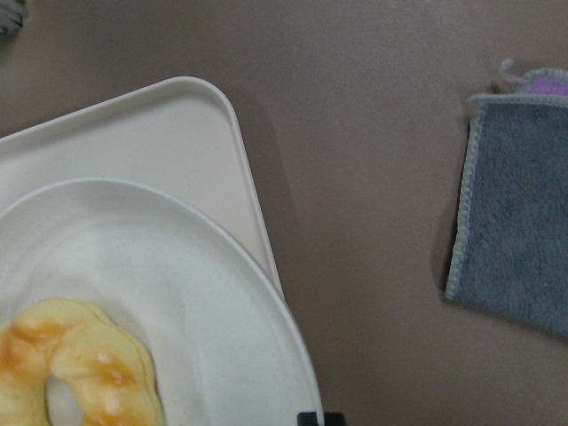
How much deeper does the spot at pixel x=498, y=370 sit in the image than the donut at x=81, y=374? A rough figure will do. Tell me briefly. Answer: Depth difference is 4 cm.
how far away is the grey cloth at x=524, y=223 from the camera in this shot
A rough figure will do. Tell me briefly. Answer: That's 21 cm.
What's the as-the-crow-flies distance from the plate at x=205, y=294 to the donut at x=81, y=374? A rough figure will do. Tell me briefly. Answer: Looks like 6 cm.
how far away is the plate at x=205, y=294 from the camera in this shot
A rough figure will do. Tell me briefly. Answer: 20 cm, roughly.
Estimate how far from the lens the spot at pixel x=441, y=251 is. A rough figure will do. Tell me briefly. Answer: Roughly 23 cm.
